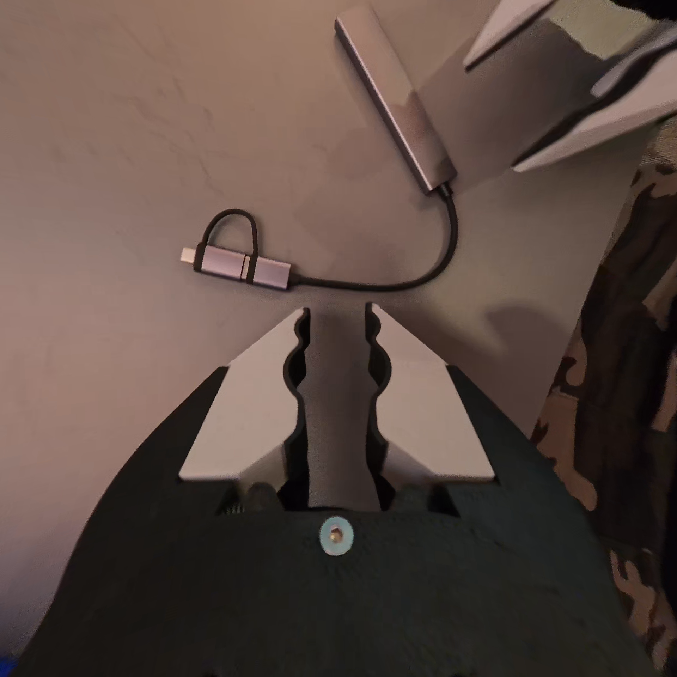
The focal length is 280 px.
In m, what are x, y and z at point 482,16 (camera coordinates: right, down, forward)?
(0.088, -0.197, 0.174)

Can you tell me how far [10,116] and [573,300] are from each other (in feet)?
1.109

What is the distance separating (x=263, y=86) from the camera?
0.157 metres

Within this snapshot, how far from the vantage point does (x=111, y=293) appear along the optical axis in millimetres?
152

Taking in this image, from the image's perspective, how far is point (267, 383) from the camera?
0.087m

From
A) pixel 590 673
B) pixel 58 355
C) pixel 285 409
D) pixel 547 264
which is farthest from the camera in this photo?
pixel 547 264

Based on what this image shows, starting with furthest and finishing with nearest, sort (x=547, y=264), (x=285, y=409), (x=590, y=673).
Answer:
(x=547, y=264), (x=285, y=409), (x=590, y=673)

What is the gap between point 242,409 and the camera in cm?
7.8

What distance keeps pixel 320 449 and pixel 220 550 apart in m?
0.131

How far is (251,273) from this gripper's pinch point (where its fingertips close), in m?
0.052

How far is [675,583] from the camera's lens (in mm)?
202

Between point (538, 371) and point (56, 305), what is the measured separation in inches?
11.38

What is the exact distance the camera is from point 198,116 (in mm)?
153

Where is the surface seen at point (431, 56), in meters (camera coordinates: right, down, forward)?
(0.056, -0.169, 0.170)

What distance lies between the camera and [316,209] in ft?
0.544

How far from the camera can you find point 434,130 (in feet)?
0.556

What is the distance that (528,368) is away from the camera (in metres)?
0.192

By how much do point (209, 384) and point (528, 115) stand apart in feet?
0.802

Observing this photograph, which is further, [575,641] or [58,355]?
[58,355]

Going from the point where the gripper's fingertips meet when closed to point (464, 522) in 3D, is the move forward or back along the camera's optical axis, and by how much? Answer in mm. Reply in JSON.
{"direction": "back", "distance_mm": 101}

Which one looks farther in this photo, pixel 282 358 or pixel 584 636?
pixel 282 358

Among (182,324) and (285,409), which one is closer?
(285,409)

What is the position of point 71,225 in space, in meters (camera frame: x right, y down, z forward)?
(-0.138, -0.059, 0.147)

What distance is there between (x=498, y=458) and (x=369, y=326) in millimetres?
72

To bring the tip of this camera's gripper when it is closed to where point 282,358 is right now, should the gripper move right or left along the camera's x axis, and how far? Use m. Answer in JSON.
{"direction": "left", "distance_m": 0.019}

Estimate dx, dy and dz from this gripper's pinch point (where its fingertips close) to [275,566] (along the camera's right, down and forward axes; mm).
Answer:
(-10, 52, -106)

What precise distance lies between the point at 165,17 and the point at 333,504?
28.5 cm
